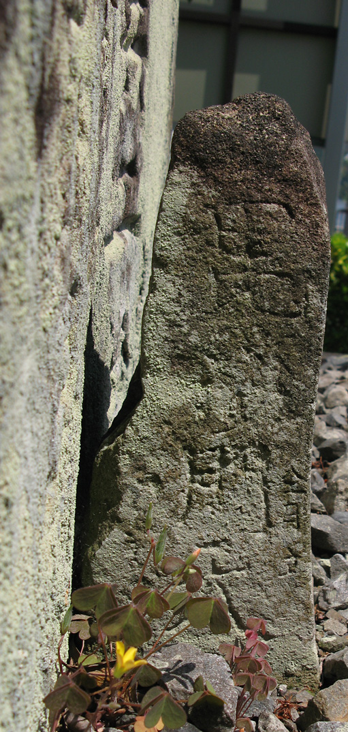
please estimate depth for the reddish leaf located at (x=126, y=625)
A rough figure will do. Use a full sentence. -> Measured from the camera, the reddish leaf located at (x=126, y=625) is 0.26 m away.
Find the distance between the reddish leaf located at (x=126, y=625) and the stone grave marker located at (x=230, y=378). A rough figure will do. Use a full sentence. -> Taking depth into account, the reddish leaf located at (x=126, y=625) and the stone grave marker located at (x=230, y=378) are 0.10 m apart.
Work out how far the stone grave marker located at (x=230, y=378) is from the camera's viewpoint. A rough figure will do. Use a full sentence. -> The depth of the stone grave marker located at (x=230, y=378) is 0.31 m.
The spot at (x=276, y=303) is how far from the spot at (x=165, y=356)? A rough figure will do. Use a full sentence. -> The 3D distance between the spot at (x=165, y=356) and the spot at (x=276, y=303) comes to 0.04 m.
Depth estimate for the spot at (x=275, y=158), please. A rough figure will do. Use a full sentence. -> The scene depth at the spot at (x=275, y=158) is 0.31 m.
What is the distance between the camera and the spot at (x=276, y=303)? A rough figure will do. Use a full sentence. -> In this image, the depth of the spot at (x=276, y=303) is roughly 0.31 m.
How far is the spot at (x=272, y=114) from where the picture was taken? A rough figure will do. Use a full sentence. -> Looking through the camera, the spot at (x=272, y=114) is about 0.31 m away.
